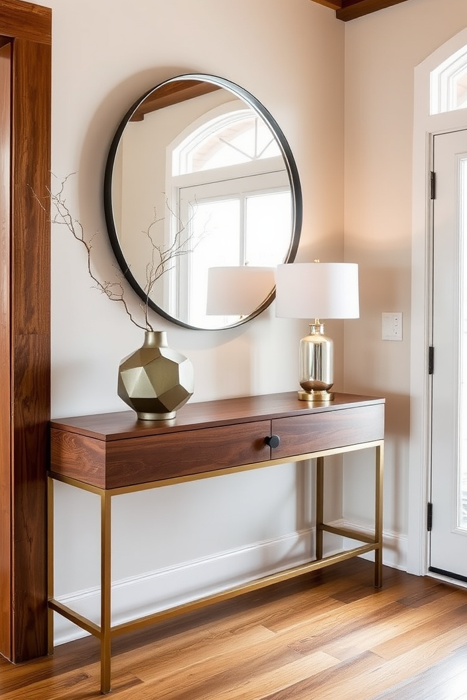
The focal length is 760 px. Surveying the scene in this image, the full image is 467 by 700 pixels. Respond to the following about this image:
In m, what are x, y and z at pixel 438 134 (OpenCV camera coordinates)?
(0.89, -0.94, 3.38)

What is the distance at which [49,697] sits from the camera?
2.33 metres

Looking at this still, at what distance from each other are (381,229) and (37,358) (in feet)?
5.91

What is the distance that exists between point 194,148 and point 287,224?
61cm

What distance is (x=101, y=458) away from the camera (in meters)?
2.35

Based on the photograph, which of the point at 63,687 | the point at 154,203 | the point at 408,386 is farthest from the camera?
the point at 408,386

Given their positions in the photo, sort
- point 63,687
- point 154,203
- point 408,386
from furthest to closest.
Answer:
point 408,386 > point 154,203 > point 63,687

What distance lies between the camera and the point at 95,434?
2.36 m

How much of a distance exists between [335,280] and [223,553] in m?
1.24

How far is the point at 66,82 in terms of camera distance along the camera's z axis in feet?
8.75

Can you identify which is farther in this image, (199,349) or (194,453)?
(199,349)

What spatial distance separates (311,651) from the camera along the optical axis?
2.72 metres

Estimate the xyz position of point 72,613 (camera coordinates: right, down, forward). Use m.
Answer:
(-0.54, 0.88, 2.52)

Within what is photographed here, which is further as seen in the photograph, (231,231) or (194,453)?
(231,231)

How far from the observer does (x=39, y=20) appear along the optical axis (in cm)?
255

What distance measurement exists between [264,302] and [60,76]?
1260mm

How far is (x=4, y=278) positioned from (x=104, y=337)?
17.6 inches

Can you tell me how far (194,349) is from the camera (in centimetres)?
314

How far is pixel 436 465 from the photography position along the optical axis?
3.44 meters

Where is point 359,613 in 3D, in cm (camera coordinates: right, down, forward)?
(50, 105, 306)

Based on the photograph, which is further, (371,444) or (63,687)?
(371,444)

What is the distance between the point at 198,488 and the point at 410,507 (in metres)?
1.04

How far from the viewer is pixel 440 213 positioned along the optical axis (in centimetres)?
339
